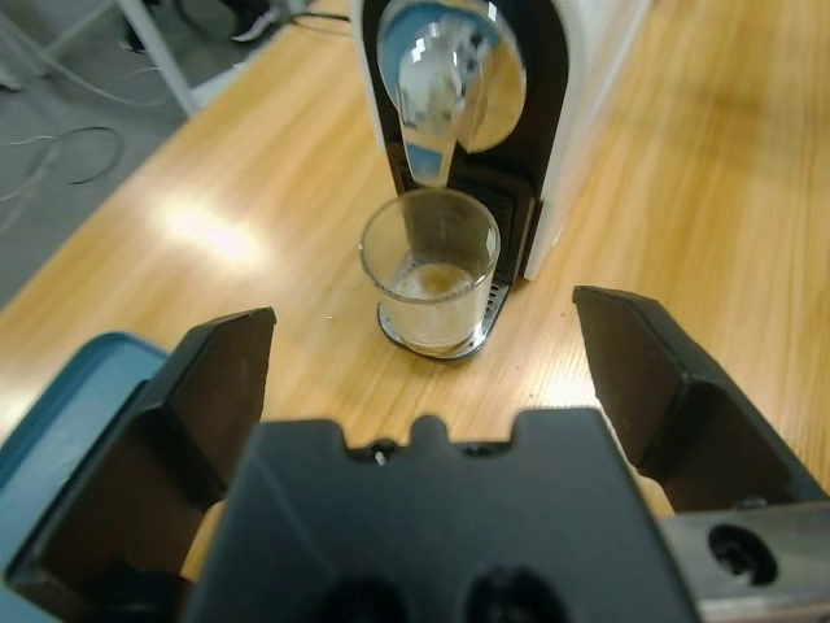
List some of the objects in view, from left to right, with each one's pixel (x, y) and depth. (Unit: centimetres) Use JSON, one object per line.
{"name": "blue tray", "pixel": [46, 448], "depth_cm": 27.8}
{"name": "white coffee machine", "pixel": [498, 103], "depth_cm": 15.1}

